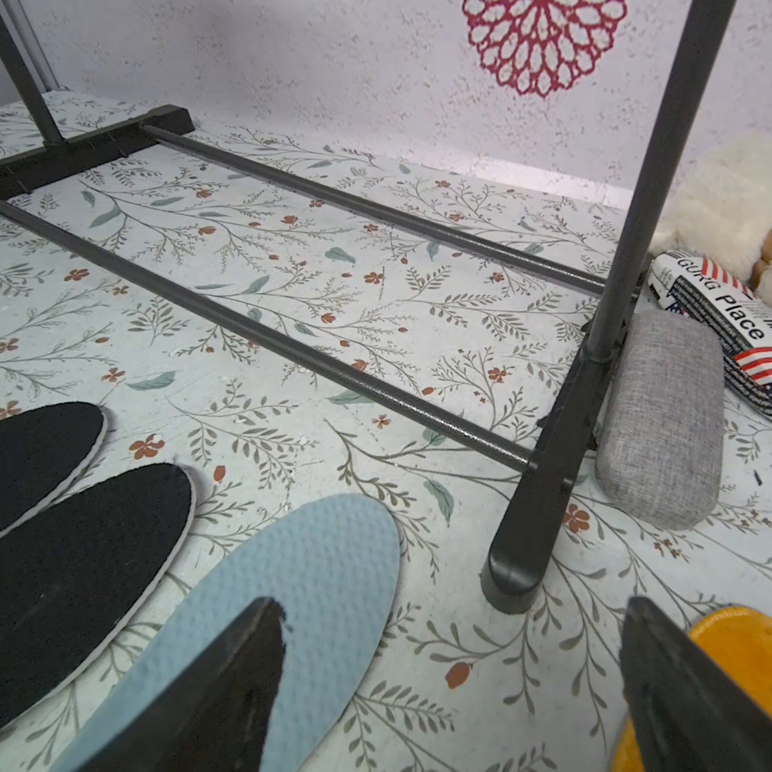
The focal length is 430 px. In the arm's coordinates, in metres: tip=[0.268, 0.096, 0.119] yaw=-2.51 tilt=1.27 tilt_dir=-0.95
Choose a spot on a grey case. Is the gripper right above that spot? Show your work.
Grey case: pixel (659, 443)
Where the gripper would land: (439, 730)
Error right in the image ≈ 0.113 m
Error up in the image ≈ 0.110 m
Image right, in the arm's axes = (cos(yaw), sin(yaw)) = (cos(-2.51), sin(-2.51)) = (-0.807, -0.590)
Image up, in the arm's axes = (-sin(yaw), cos(yaw)) = (0.590, -0.807)
Move = error right * image right + error up * image up = 0.113 * (-0.807, -0.590) + 0.110 * (0.590, -0.807) = (-0.026, -0.155) m
New position = tip + move = (0.268, 0.096) + (-0.026, -0.155) = (0.242, -0.059) m
Distance to move = sqrt((-0.026)^2 + (-0.155)^2) = 0.157 m
Lined up (within 0.02 m)? 0.157 >= 0.02, so no
